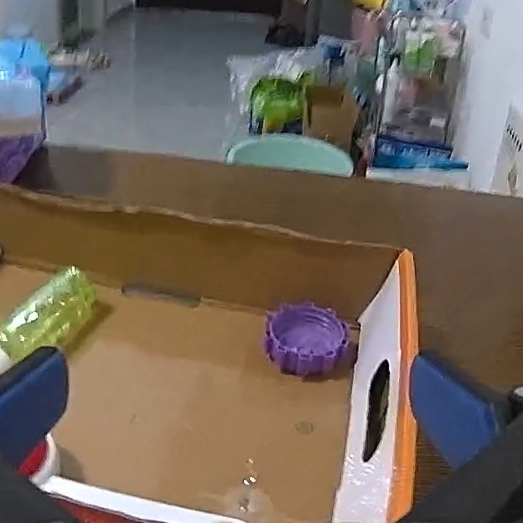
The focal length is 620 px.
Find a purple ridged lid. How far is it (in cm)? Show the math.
Pixel: (308, 337)
Endpoints: (262, 340), (354, 340)
Apparent size = 354 − 262 = 92 px
Real size ≈ 5.8 cm
Depth = focal length × real size ÷ apparent size = 620 × 5.8 ÷ 92 = 39.1 cm
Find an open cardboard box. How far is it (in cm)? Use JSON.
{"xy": [374, 352], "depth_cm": 35.2}
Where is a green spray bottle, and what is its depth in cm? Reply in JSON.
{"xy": [51, 310], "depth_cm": 37.4}
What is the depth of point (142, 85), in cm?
322.6
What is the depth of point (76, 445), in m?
0.315
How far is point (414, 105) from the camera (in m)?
2.000
